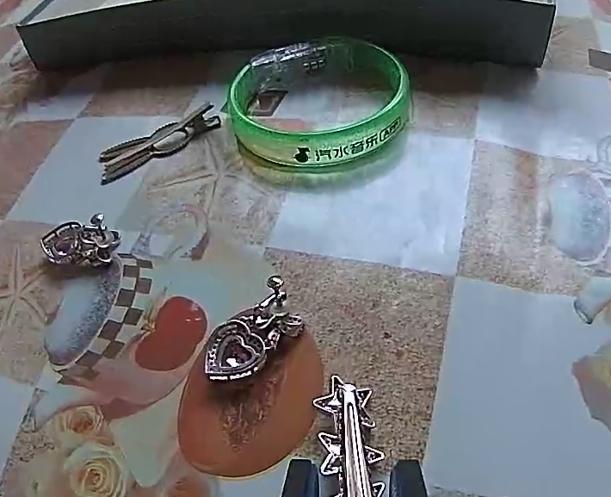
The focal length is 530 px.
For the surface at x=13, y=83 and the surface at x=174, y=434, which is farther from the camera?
The surface at x=13, y=83.
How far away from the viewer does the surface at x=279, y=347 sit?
0.154 m.
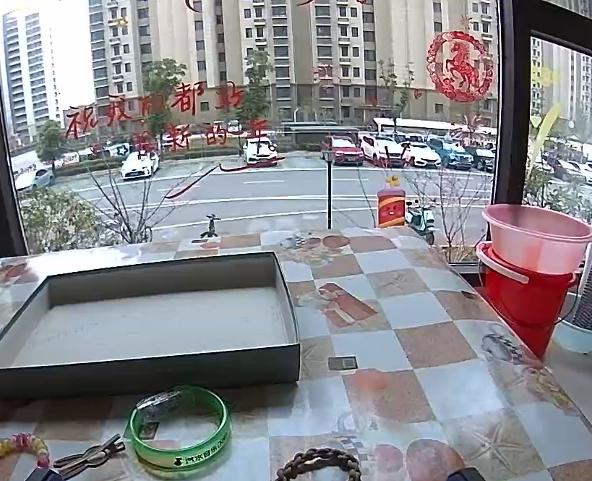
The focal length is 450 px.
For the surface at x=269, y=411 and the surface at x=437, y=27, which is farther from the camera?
The surface at x=437, y=27.
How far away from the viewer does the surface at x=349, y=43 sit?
1.311 m.
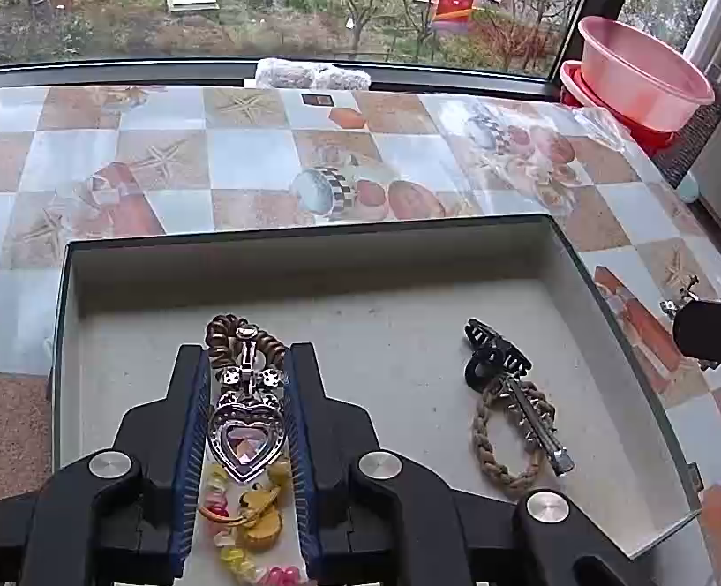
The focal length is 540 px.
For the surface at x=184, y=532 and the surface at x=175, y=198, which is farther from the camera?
The surface at x=175, y=198.
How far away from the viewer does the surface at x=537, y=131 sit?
0.466 m.
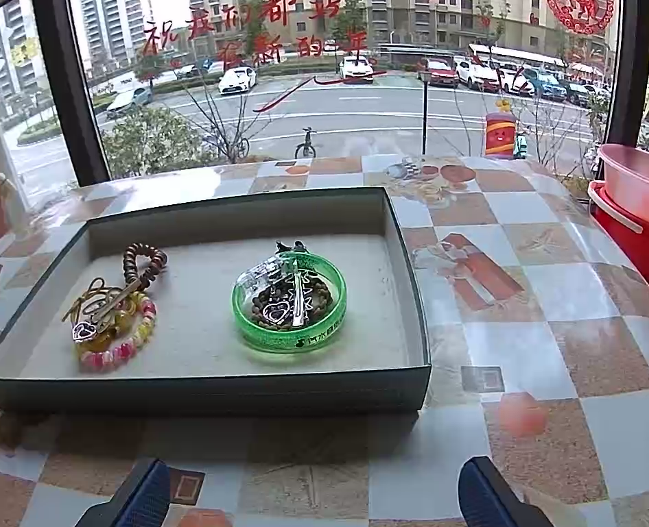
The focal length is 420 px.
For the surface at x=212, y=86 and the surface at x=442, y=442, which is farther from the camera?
The surface at x=212, y=86.
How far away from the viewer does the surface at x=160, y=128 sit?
1.227 m.
